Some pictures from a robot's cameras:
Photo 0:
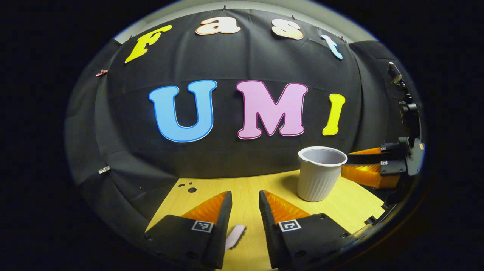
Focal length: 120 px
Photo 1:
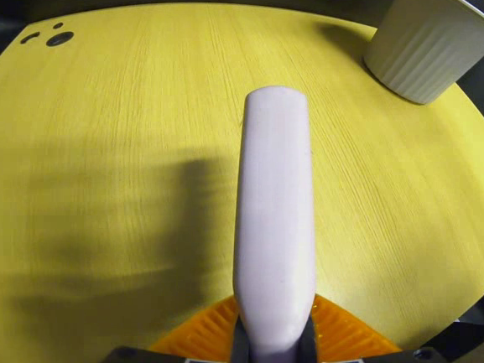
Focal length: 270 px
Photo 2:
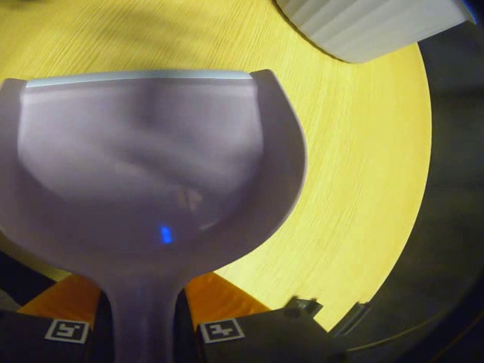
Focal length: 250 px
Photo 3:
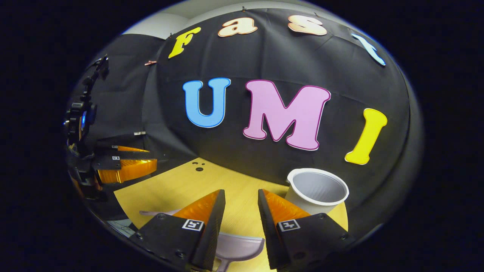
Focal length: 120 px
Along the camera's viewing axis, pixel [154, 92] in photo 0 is 380 millimetres out.
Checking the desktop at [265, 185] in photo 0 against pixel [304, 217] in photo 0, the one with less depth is pixel [304, 217] in photo 0.
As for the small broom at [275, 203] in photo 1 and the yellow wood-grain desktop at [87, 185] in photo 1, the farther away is the yellow wood-grain desktop.
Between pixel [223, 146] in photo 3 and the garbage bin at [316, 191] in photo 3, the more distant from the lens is pixel [223, 146] in photo 3.
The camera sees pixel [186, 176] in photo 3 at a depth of 716 millimetres.
